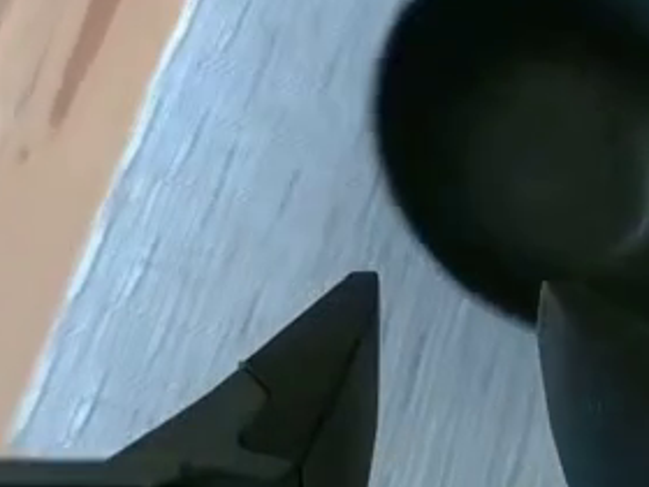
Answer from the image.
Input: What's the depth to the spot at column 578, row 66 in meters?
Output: 0.305 metres
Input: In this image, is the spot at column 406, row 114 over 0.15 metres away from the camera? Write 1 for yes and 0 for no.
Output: 1
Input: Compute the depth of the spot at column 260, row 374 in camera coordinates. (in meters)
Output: 0.075 metres
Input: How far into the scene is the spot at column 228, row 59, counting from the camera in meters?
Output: 0.337 metres
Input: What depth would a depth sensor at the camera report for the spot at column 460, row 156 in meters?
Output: 0.310 metres
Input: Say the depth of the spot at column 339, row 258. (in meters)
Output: 0.316 metres
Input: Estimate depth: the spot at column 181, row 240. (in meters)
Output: 0.320 metres
